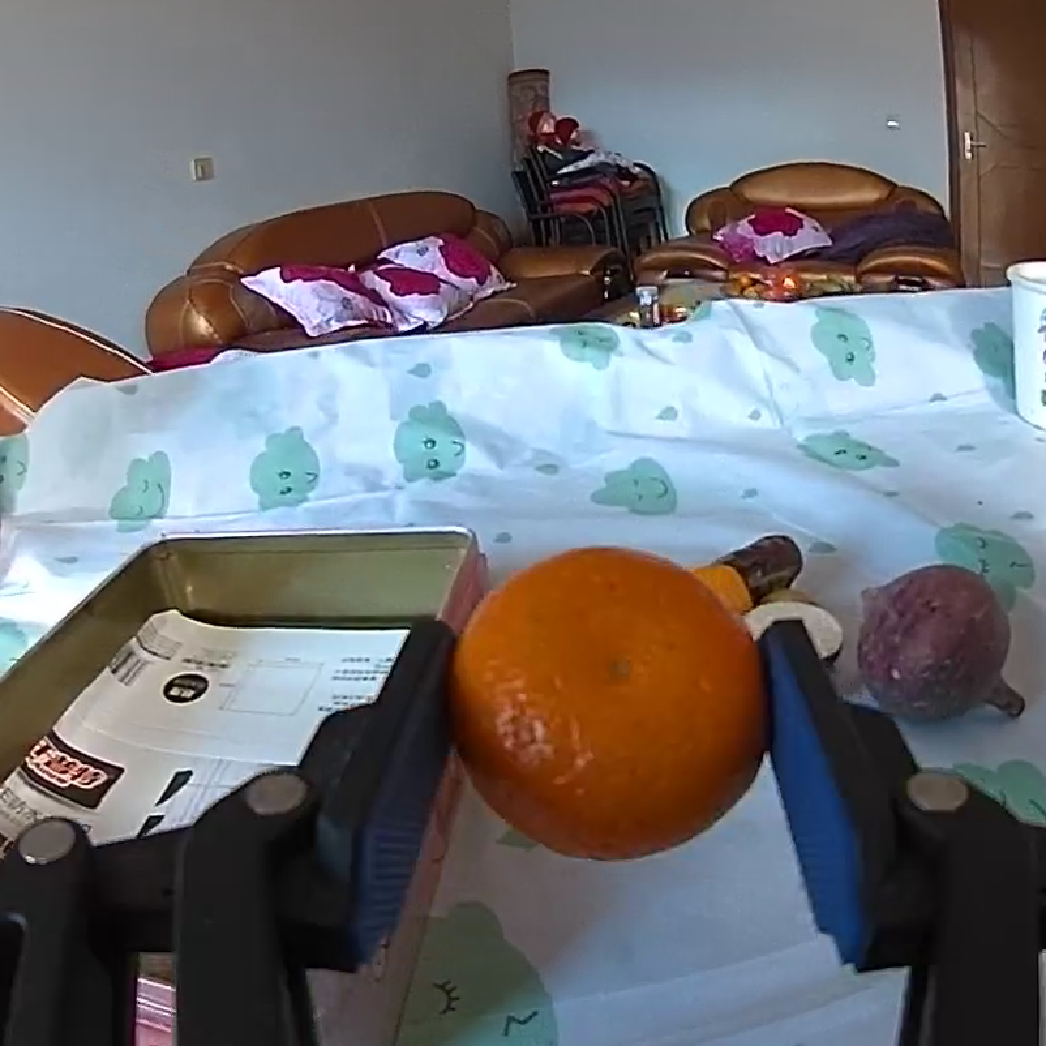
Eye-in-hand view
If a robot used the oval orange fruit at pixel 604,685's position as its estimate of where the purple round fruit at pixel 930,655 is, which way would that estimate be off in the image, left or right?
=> left
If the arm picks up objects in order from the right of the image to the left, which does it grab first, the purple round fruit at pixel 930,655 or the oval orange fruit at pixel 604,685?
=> the purple round fruit
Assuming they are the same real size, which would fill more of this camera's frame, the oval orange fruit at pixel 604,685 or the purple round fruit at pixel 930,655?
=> the oval orange fruit
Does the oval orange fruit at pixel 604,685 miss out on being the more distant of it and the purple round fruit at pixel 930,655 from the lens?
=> yes
